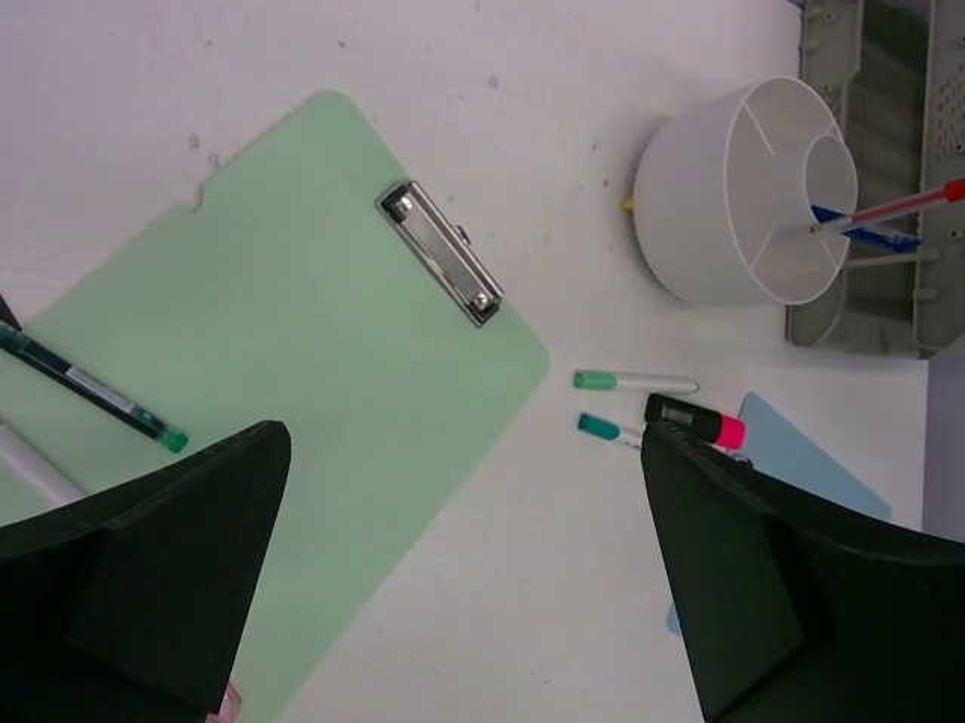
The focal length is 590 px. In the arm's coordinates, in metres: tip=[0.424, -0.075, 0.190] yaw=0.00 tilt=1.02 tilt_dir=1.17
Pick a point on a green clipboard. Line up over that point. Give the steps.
Green clipboard: pixel (276, 302)
Spot straight below the gripper: (284, 406)
Offset right in the picture ≈ -0.005 m
Offset up in the picture ≈ 0.054 m
Picture right, in the arm's axes = (cos(yaw), sin(yaw)) = (cos(0.00), sin(0.00)) = (1.000, 0.000)
Picture up, in the arm's axes = (-sin(yaw), cos(yaw)) = (0.000, 1.000)
Move = offset right · picture right + offset up · picture up = -0.005 · (1.000, 0.000) + 0.054 · (0.000, 1.000) = (-0.005, 0.054) m
Goal = tip + move = (0.424, -0.075) + (-0.005, 0.054) = (0.419, -0.021) m
Length of the move = √((-0.005)² + 0.054²) = 0.054 m
Lined up before moving (within 0.02 m)? 0.054 ≥ 0.02, so no
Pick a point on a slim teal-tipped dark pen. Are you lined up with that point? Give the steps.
Slim teal-tipped dark pen: pixel (18, 345)
Spot straight below the gripper: (284, 406)
Offset right in the picture ≈ -0.111 m
Offset up in the picture ≈ 0.029 m
Picture right, in the arm's axes = (cos(yaw), sin(yaw)) = (cos(0.00), sin(0.00)) = (1.000, 0.000)
Picture up, in the arm's axes = (-sin(yaw), cos(yaw)) = (0.000, 1.000)
Move = offset right · picture right + offset up · picture up = -0.111 · (1.000, 0.000) + 0.029 · (0.000, 1.000) = (-0.111, 0.029) m
Goal = tip + move = (0.424, -0.075) + (-0.111, 0.029) = (0.313, -0.046) m
Length of the move = √((-0.111)² + 0.029²) = 0.115 m
Lined up (within 0.02 m)? 0.115 ≥ 0.02, so no
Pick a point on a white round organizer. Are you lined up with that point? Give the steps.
White round organizer: pixel (732, 176)
Spot straight below the gripper: (284, 406)
Offset right in the picture ≈ 0.262 m
Offset up in the picture ≈ 0.143 m
Picture right, in the arm's axes = (cos(yaw), sin(yaw)) = (cos(0.00), sin(0.00)) = (1.000, 0.000)
Picture up, in the arm's axes = (-sin(yaw), cos(yaw)) = (0.000, 1.000)
Move = offset right · picture right + offset up · picture up = 0.262 · (1.000, 0.000) + 0.143 · (0.000, 1.000) = (0.262, 0.143) m
Goal = tip + move = (0.424, -0.075) + (0.262, 0.143) = (0.686, 0.068) m
Length of the move = √(0.262² + 0.143²) = 0.298 m
Lined up (within 0.02 m)? 0.298 ≥ 0.02, so no
